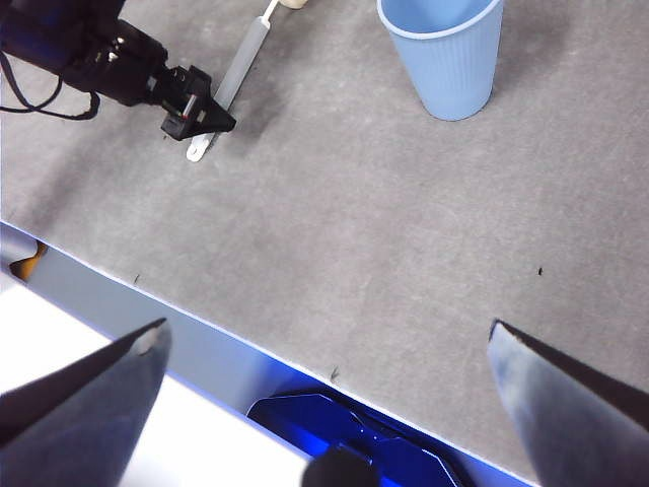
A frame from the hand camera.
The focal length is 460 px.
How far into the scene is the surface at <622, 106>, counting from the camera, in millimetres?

approx. 334mm

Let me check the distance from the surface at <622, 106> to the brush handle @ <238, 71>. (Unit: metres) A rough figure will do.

approx. 0.34m

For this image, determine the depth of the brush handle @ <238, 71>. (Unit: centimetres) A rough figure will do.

approx. 47cm

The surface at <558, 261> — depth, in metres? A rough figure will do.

approx. 0.31m

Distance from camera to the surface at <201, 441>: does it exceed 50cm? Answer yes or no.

no

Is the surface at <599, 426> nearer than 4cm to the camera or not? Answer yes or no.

no

